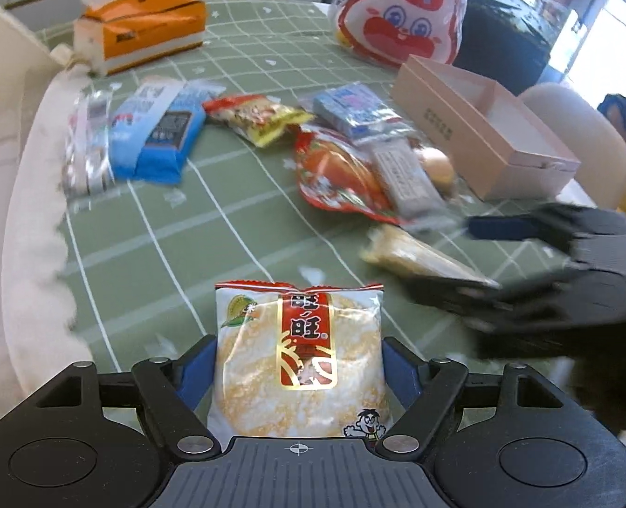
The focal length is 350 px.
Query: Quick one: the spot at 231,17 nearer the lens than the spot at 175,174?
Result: no
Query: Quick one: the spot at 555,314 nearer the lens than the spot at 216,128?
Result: yes
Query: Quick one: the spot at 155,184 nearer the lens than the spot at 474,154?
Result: yes
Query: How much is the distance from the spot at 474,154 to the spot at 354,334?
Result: It's about 27cm.
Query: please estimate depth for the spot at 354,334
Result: About 14cm.
